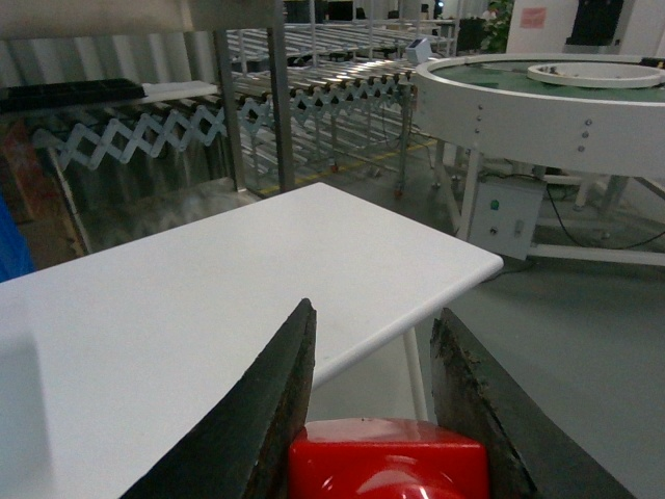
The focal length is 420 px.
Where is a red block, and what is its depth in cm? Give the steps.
Location: (387, 460)
Opposite edges: (289, 458), (486, 458)
Apparent size = 486 − 289 = 197 px
Physical size ≈ 3.2 cm
Distance = focal length × physical size ÷ apparent size = 420 × 3.2 ÷ 197 = 6.8 cm
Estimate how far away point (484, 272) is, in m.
0.647
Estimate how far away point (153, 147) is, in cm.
161.3
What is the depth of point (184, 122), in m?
1.663
